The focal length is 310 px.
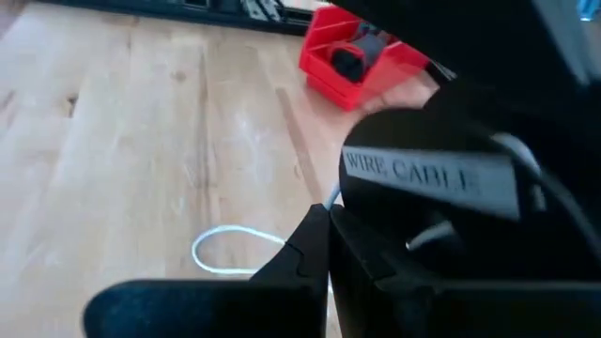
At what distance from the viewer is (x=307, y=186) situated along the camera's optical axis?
0.304 metres

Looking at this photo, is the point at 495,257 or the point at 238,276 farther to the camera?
the point at 238,276

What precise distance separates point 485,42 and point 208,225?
0.228 m

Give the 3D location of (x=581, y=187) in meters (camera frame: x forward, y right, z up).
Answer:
(0.067, 0.062, -0.004)

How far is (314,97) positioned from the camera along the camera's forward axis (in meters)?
0.411

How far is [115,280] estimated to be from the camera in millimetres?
206

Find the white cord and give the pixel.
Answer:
(332, 198)

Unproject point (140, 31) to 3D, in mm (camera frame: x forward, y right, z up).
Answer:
(410, -214, 185)

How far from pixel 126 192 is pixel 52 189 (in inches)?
2.06

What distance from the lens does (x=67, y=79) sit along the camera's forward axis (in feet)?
1.044

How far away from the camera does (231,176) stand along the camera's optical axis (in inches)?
11.41

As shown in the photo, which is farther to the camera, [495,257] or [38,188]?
[38,188]

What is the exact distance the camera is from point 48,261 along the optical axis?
0.203m

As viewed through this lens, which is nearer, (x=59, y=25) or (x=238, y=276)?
(x=238, y=276)

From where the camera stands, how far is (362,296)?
65mm

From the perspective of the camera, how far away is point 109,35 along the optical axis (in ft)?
1.271

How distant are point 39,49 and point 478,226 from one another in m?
0.448

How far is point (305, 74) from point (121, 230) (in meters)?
0.316
